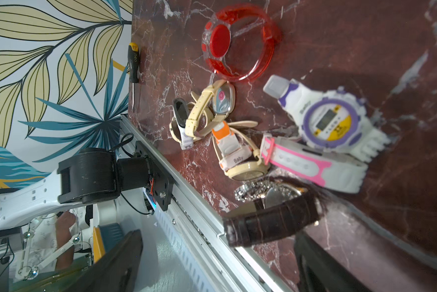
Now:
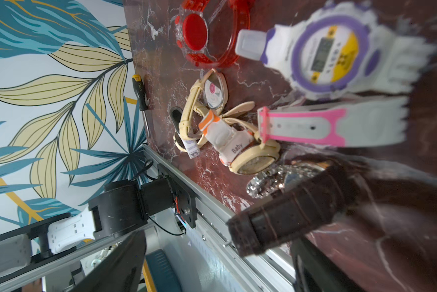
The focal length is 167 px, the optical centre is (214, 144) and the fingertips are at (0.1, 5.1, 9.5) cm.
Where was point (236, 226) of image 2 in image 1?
[233, 224]
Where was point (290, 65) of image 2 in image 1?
[303, 118]
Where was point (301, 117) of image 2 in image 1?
[300, 157]
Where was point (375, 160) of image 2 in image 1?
[335, 195]
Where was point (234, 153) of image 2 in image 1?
[234, 162]
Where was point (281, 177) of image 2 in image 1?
[264, 189]
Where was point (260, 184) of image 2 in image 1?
[247, 191]
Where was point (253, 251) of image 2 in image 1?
[243, 244]
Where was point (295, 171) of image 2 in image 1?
[278, 189]
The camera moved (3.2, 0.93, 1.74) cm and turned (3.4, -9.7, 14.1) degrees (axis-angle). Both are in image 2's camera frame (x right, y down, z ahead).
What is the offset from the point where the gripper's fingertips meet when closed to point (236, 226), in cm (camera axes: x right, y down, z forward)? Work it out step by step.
Same point in image 1: (233, 224)
Lens distortion: small
Corrected for the turn = (233, 224) rotated by (-3.4, 9.7, -14.1) degrees = (285, 229)
Shift in x = 285 - 236 = 49 px
Pixels from centre = 285 - 214 = 71 px
Depth = (focal length * move right - pixels from centre * move ahead) / shift = (167 * 3.2 - 71 * 1.74) / 49 = (534.4 - 123.54) / 49 = 410.86 / 49 = 8.4 cm
Right of the camera: about 1.1 cm
Down from the camera: about 3.9 cm
From the fingertips = (right, down, depth) - fingertips = (1.1, 3.9, 8.4) - (0.1, 5.1, 9.5) = (1.0, -1.2, -1.1) cm
Would closing now pinch that exact spot? maybe
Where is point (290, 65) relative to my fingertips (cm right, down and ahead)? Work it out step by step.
Same point in image 1: (303, 118)
Lens distortion: small
Corrected for the turn = (303, 118) rotated by (-3.4, 9.7, -14.1) degrees = (332, 99)
Shift in x = 332 - 290 = 42 px
Pixels from centre = 332 - 214 = 118 px
Depth = (focal length * move right - pixels from centre * move ahead) / shift = (167 * 3.2 - 118 * 1.74) / 42 = (534.4 - 205.32) / 42 = 329.08 / 42 = 7.8 cm
Right of the camera: about 3.6 cm
Down from the camera: about -3.4 cm
From the fingertips = (right, down, depth) - fingertips = (3.6, -3.4, 7.8) - (0.1, 5.1, 9.5) = (3.5, -8.5, -1.7) cm
Would closing now pinch that exact spot? no
